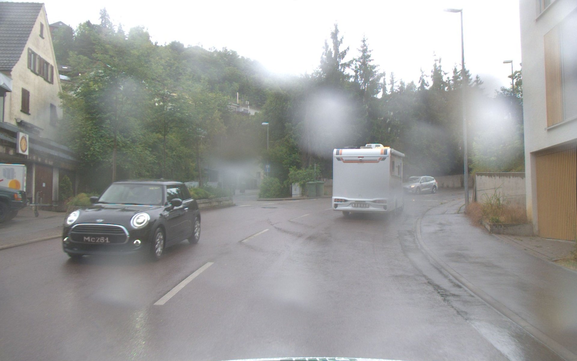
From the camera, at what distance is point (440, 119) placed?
5006cm

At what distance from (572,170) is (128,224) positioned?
10.3 metres

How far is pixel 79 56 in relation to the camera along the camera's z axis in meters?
15.8

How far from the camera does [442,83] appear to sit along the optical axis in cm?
5320

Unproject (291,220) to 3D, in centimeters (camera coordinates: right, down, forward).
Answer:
(-5, 147, 1734)

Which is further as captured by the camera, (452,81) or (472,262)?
(452,81)

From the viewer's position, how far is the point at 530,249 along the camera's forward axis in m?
10.5

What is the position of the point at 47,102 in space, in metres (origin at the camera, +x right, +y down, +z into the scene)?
(-18.05, -5.23, 35.71)

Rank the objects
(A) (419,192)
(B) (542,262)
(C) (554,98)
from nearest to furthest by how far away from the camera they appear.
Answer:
1. (B) (542,262)
2. (C) (554,98)
3. (A) (419,192)

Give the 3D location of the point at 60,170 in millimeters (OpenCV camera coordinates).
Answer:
(-14976, -454, 31217)

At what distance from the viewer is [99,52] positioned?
15.5m

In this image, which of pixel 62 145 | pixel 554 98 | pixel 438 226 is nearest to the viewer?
pixel 554 98

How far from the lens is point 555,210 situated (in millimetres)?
12662

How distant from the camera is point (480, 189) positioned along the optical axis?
18745 millimetres

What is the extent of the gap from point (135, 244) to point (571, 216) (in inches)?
402

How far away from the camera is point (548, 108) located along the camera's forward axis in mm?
12533

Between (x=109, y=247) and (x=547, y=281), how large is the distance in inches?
278

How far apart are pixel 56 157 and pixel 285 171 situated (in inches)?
721

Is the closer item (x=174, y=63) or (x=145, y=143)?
(x=174, y=63)

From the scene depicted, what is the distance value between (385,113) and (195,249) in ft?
131

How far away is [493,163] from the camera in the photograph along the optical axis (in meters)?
19.7

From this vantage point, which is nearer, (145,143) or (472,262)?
(472,262)

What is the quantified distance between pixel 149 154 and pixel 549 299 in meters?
36.5
